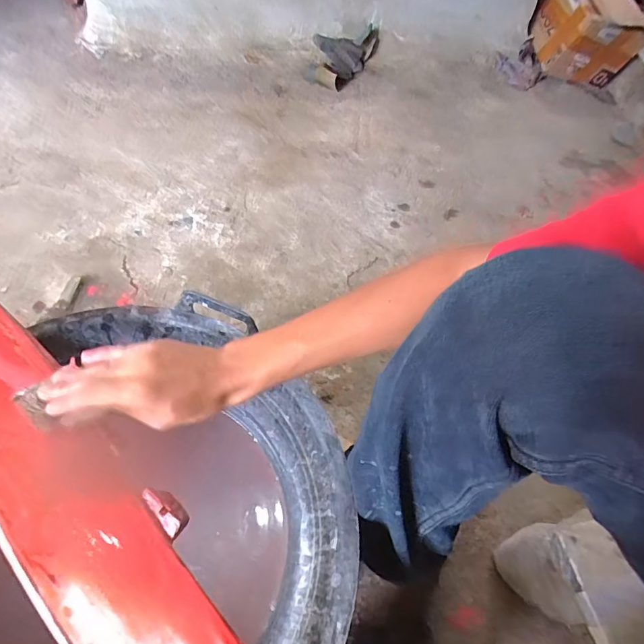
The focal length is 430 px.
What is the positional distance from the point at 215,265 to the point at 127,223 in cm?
21.3

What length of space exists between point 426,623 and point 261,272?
1.956 ft

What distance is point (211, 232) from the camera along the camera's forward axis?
0.869 m

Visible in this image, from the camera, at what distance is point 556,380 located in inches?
7.09

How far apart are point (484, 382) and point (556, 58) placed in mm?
1639

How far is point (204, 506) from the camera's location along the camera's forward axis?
1.759ft

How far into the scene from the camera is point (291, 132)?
107.9 cm

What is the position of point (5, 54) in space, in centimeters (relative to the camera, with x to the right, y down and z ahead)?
(-86.2, -72.8, 115.5)

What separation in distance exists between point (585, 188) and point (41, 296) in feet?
4.336

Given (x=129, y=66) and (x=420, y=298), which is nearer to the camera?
(x=420, y=298)

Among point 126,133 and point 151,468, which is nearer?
point 151,468

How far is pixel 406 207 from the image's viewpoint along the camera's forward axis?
3.165 feet

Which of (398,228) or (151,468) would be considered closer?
(151,468)

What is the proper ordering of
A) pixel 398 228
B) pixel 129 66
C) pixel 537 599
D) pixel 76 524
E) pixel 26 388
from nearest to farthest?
pixel 76 524, pixel 26 388, pixel 537 599, pixel 398 228, pixel 129 66

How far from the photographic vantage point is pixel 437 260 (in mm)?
375

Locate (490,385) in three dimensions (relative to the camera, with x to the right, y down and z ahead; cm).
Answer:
(7.8, 2.9, 19.9)

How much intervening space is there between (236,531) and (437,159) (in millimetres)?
949

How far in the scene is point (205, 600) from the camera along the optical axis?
0.331 m

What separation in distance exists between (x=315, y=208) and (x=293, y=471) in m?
0.587

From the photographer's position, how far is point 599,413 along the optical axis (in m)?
0.182

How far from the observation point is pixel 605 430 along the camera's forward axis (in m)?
0.185

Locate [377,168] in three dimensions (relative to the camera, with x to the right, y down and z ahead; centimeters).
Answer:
(13.2, -36.5, 101.8)

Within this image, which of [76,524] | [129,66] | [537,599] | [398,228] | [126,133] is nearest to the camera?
[76,524]
